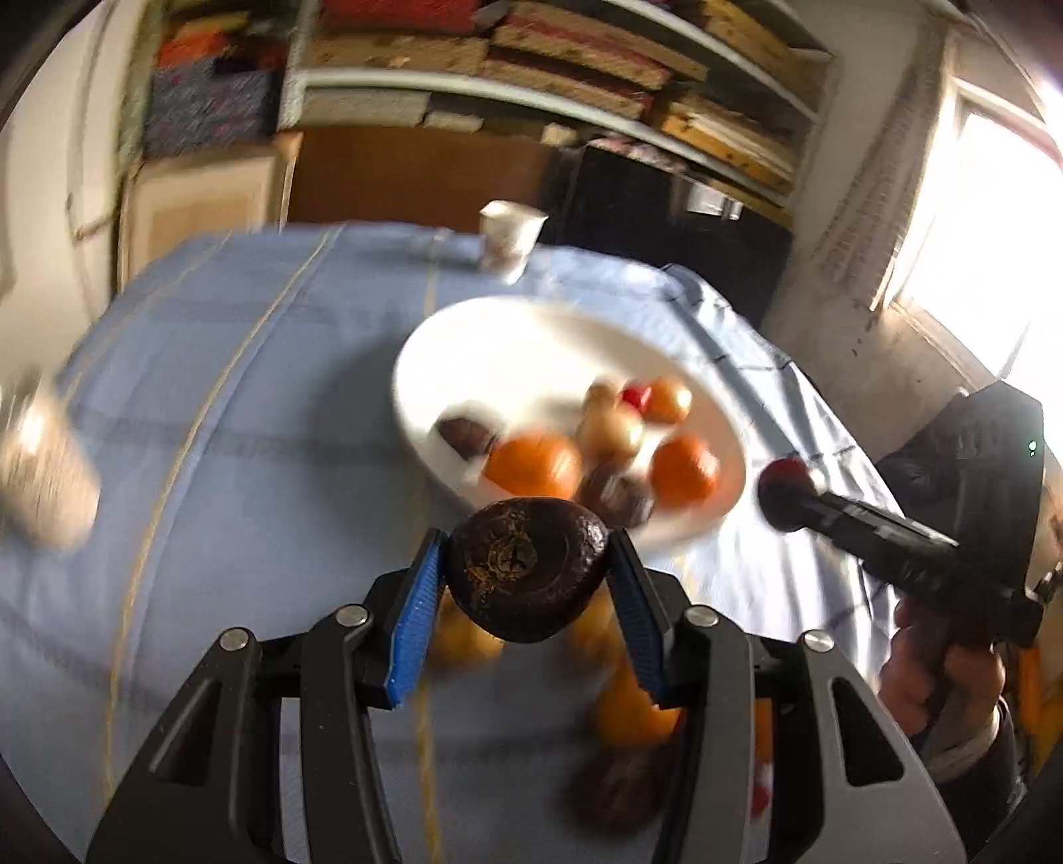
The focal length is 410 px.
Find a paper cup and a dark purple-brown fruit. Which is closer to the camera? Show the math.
Paper cup: at (511, 226), depth ≈ 42.4 cm
Dark purple-brown fruit: at (525, 562), depth ≈ 10.6 cm
Depths: 10.6 < 42.4
Answer: dark purple-brown fruit
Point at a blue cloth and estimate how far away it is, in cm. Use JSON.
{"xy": [230, 388], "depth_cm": 23.7}
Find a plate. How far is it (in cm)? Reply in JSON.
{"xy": [515, 364], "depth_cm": 33.1}
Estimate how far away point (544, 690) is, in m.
0.16
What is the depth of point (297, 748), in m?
0.11
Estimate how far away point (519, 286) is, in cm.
47.4
